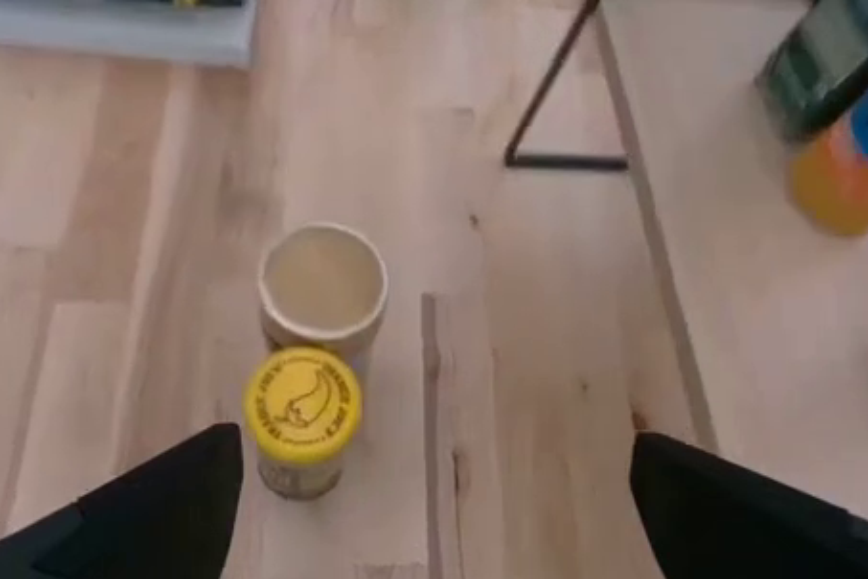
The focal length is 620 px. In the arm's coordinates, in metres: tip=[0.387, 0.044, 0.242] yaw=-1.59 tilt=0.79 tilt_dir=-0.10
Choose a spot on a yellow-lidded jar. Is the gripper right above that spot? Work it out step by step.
Yellow-lidded jar: pixel (305, 392)
Going straight down, the gripper lands at: (361, 576)
Error right in the picture ~ -0.031 m
Error up in the picture ~ 0.061 m
Picture right, in the arm's axes = (cos(yaw), sin(yaw)) = (cos(-1.59), sin(-1.59)) = (-0.019, -1.000)
Picture up, in the arm's axes = (-sin(yaw), cos(yaw)) = (1.000, -0.019)
Move = error right * picture right + error up * picture up = -0.031 * (-0.019, -1.000) + 0.061 * (1.000, -0.019) = (0.062, 0.030) m
Target = tip + move = (0.387, 0.044) + (0.062, 0.030) = (0.449, 0.074) m
Length of the move = sqrt(0.062**2 + 0.030**2) = 0.069 m
Lined up (within 0.02 m)? 0.069 >= 0.02, so no
